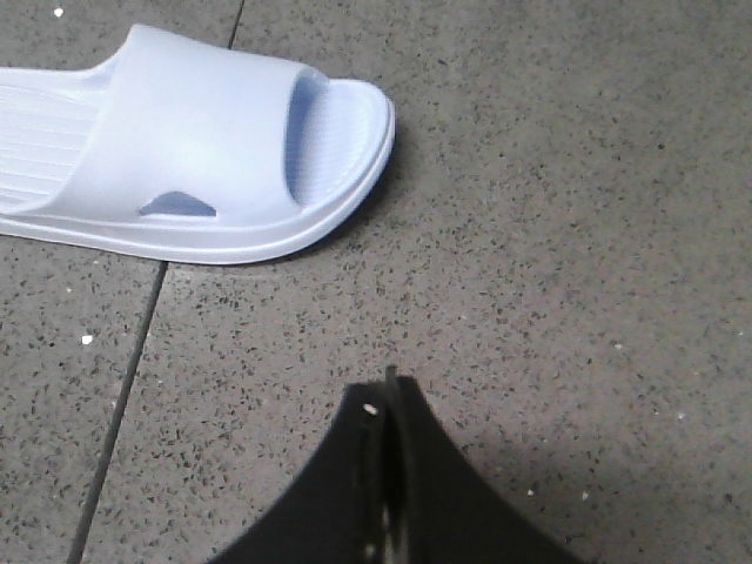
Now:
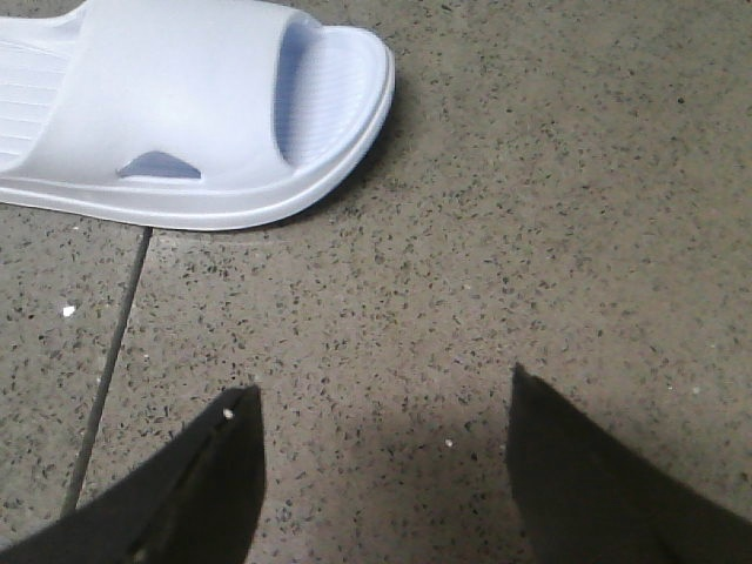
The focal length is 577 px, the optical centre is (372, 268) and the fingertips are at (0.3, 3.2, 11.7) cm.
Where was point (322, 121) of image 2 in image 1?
[328, 164]
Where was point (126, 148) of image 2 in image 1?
[148, 189]
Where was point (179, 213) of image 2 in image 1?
[193, 248]
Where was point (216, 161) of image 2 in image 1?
[231, 200]
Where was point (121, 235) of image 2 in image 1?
[139, 268]
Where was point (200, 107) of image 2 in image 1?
[217, 152]
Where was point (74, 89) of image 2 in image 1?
[103, 136]
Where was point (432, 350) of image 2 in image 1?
[431, 377]
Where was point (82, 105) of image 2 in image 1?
[110, 149]
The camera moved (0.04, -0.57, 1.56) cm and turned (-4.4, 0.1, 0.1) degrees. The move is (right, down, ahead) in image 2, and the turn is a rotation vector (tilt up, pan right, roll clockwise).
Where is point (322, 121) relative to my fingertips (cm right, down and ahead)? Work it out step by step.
Match in image 1: (328, 164)
Lens distortion: small
Without the rotation = (328, 164) rotated by (4.4, -0.1, -0.1) degrees = (326, 118)
Disparity in x = 326 − 322 = 4 px, too small to triangulate
Depth by eye ≈ 24.5 cm
Right of the camera = (x − centre x) × depth ÷ focal length = (322 − 372) × 24.5 ÷ 577 = -2.1 cm
Down from the camera = (y − centre y) × depth ÷ focal length = (121 − 268) × 24.5 ÷ 577 = -6.2 cm
From the fingertips = (right, down, depth) − fingertips = (-2.1, -6.2, 24.5) − (0.3, 3.2, 11.7) = (-2.4, -9.4, 12.8) cm
Between the fingers? no
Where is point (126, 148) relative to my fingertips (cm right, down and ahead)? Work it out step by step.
Match in image 1: (148, 189)
Lens distortion: small
Without the rotation = (148, 189) rotated by (4.4, -0.1, -0.1) degrees = (144, 144)
Disparity in x = 144 − 126 = 18 px
Pixels from centre = 144 − 372 = -228 px
Depth = (focal length × move right − pixels from centre × move ahead) ÷ disparity = (577 × 0.04 − (-228) × 1.56) ÷ 18 = (23.08 − (-355.68)) ÷ 18 = 378.76 ÷ 18 = 21.0 cm
Right of the camera = (x − centre x) × depth ÷ focal length = (126 − 372) × 21.0 ÷ 577 = -9.0 cm
Down from the camera = (y − centre y) × depth ÷ focal length = (148 − 268) × 21.0 ÷ 577 = -4.4 cm
From the fingertips = (right, down, depth) − fingertips = (-9.0, -4.4, 21.0) − (0.3, 3.2, 11.7) = (-9.3, -7.6, 9.3) cm
Between the fingers? no
